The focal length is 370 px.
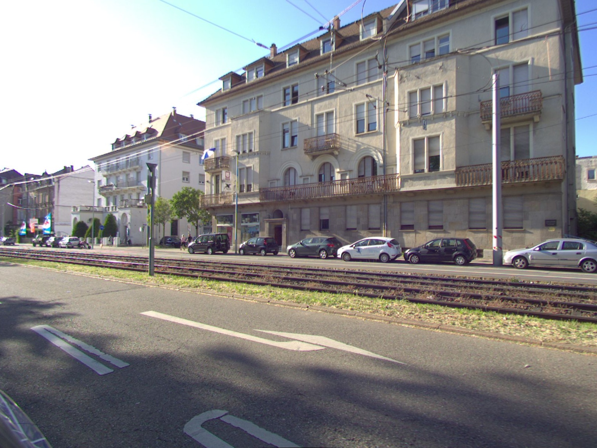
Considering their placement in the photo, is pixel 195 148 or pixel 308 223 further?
pixel 195 148

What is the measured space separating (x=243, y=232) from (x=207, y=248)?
5.12 metres

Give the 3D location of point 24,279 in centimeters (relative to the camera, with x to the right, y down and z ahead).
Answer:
(-872, 173, 1198)

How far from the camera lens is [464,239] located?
63.8 ft

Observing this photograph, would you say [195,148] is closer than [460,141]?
No

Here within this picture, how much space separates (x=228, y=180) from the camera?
117 feet

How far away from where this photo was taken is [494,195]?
73.2 feet

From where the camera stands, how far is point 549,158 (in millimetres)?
20502

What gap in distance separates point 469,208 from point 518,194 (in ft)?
9.20

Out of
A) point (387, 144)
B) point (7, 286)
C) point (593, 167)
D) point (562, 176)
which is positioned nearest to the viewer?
point (7, 286)

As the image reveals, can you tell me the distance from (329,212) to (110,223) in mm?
41938

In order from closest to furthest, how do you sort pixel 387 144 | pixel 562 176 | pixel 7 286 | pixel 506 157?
1. pixel 7 286
2. pixel 562 176
3. pixel 506 157
4. pixel 387 144

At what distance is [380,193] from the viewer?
1060 inches

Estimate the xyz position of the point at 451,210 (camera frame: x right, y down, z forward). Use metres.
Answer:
(9.86, -0.85, 23.88)

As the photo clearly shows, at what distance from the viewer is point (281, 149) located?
33.3m

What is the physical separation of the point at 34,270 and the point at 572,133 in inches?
1223

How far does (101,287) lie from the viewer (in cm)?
998

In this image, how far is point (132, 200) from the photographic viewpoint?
55.3 m

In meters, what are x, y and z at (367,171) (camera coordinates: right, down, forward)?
(5.26, -3.89, 28.26)

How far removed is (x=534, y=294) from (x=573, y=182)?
20.5m

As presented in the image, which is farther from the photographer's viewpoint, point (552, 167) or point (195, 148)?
point (195, 148)

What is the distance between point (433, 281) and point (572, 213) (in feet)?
60.6

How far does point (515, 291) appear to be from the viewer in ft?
29.9
